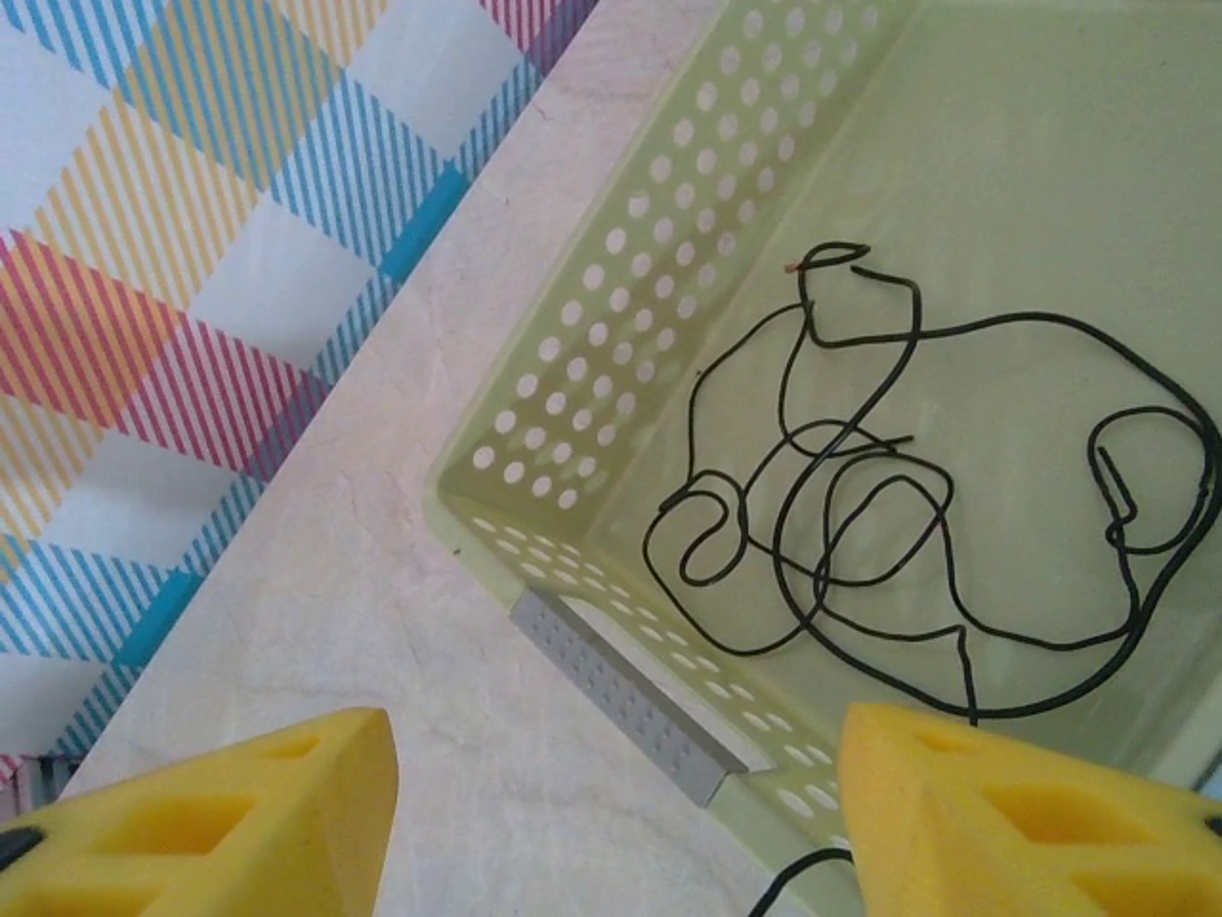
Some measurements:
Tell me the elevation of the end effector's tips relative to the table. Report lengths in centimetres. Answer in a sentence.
I'd estimate 16.4 centimeters.
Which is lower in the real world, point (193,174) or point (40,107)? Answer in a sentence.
Point (193,174) is lower.
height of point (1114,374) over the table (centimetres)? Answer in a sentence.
Its height is 0.0 centimeters.
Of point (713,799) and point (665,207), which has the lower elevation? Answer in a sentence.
Point (665,207) is lower.
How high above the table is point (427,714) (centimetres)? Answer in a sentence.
Its height is 0.0 centimeters.
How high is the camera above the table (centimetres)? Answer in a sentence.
It's 24.7 centimeters up.
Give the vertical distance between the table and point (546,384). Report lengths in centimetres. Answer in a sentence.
Its height is 6.2 centimeters.
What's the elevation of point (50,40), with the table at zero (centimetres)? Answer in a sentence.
Its height is 19.0 centimeters.
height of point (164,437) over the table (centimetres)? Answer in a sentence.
It's 4.4 centimeters up.
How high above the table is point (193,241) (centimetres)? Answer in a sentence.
It's 9.2 centimeters up.
